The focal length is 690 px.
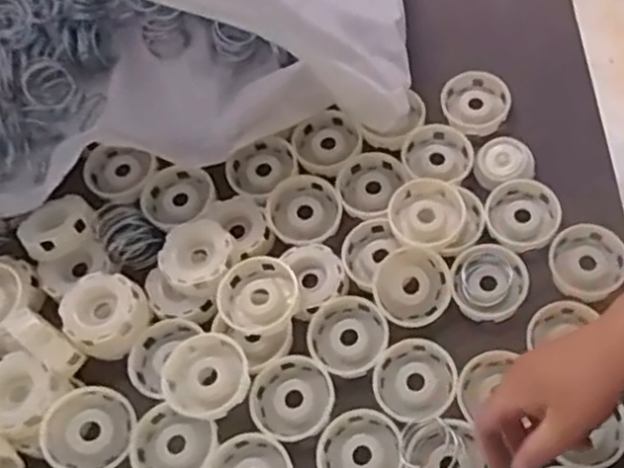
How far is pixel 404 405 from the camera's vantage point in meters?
0.549

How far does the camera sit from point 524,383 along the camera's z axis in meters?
0.426

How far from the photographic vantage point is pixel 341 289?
593 mm

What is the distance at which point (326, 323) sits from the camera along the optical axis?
1.958 ft

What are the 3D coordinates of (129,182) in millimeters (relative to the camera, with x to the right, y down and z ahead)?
(-169, -49, 693)

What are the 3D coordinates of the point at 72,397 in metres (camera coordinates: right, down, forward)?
(-0.182, 0.127, 0.577)

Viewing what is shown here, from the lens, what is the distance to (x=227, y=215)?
25.47 inches

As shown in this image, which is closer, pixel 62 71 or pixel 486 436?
pixel 486 436

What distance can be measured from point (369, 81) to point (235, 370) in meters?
0.260

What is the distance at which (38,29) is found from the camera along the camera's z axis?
69.7 cm

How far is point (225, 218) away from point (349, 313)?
145mm

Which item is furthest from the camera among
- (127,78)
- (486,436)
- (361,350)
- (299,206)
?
(127,78)

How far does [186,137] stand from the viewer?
68.2 cm

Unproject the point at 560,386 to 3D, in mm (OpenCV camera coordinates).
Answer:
(153, 94, 409)

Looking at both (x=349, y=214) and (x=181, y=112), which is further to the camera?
(x=181, y=112)

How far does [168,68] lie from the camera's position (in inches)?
28.58

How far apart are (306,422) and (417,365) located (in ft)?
0.327

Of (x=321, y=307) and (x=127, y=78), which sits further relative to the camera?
(x=127, y=78)

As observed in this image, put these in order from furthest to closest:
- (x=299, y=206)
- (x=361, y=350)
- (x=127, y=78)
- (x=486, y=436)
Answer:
(x=127, y=78), (x=299, y=206), (x=361, y=350), (x=486, y=436)

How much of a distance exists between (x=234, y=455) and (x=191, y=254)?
17.3cm

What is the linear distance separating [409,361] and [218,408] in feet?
0.507

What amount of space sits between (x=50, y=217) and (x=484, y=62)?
1.420 feet

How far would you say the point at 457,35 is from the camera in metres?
0.699
